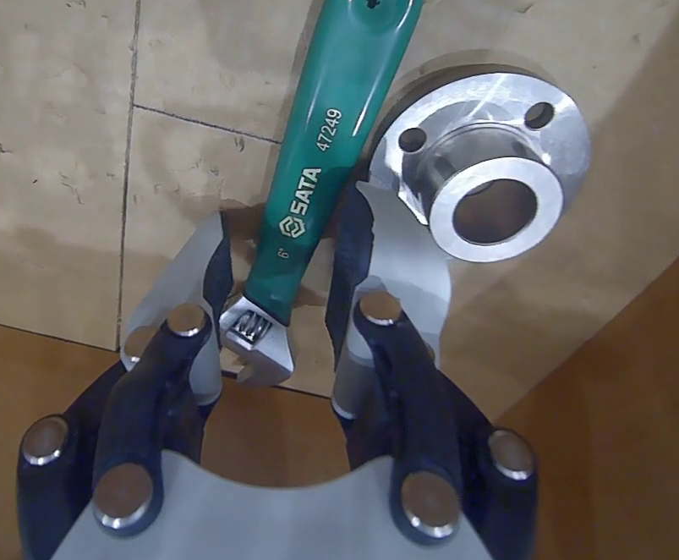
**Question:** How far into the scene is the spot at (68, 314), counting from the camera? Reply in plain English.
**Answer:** Close to 5.8 in.

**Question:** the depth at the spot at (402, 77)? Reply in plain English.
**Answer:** It's about 3.9 in away.

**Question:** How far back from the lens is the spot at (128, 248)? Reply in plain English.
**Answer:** Somewhere near 5.0 in.

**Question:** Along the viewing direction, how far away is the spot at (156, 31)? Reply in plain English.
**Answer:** It's roughly 3.4 in from the lens.

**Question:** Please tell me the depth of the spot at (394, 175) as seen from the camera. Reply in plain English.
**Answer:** The depth is 4.4 in.

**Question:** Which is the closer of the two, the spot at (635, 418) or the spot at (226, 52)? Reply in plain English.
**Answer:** The spot at (226, 52) is the nearer one.

